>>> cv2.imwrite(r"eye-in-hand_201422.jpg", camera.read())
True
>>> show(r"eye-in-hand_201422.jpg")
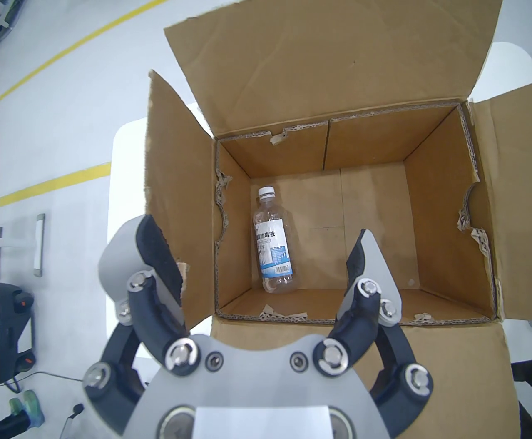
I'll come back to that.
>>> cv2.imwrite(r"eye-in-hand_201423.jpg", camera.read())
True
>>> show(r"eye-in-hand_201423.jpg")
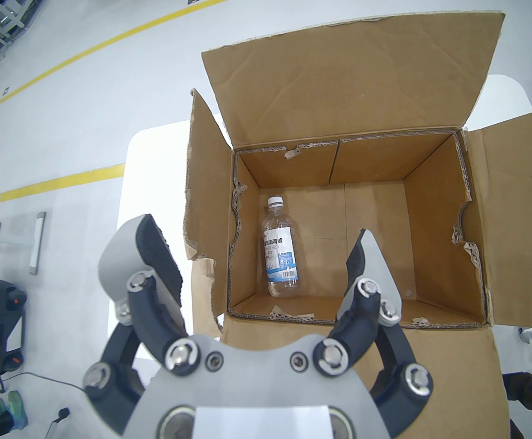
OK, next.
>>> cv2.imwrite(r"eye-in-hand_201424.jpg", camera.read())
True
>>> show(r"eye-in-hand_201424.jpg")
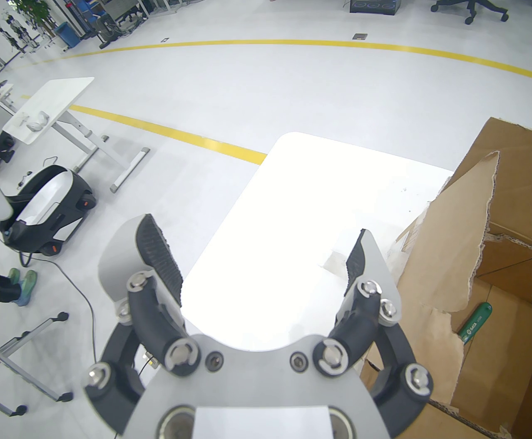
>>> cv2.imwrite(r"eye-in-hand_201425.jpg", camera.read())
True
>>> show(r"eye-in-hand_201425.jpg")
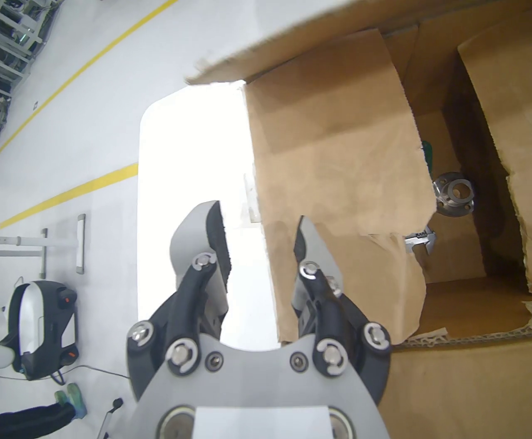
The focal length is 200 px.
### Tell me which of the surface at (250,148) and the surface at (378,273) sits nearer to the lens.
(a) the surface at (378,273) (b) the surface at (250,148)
a

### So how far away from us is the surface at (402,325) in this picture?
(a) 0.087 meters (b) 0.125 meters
b

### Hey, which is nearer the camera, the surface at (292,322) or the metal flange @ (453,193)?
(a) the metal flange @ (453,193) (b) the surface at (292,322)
b

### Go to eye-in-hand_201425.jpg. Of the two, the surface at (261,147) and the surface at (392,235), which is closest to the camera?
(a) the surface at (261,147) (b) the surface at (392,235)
b

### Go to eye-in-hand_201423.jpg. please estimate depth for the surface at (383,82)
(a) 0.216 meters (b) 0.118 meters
a

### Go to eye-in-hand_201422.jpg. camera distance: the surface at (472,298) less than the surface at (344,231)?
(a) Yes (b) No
a

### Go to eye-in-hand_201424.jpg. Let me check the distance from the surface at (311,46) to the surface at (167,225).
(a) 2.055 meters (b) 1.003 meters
a

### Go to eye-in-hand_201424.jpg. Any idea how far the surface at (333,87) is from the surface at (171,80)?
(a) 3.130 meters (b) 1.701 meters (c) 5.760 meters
b

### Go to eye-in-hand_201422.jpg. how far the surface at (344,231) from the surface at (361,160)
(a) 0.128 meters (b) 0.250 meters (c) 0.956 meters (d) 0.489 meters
a

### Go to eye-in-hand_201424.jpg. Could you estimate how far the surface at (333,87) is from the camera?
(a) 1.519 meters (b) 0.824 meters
a

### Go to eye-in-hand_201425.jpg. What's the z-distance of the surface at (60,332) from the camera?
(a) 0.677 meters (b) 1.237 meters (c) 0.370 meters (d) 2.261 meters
b

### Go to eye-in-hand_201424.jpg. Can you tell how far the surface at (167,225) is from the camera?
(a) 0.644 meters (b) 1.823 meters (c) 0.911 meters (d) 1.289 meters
d

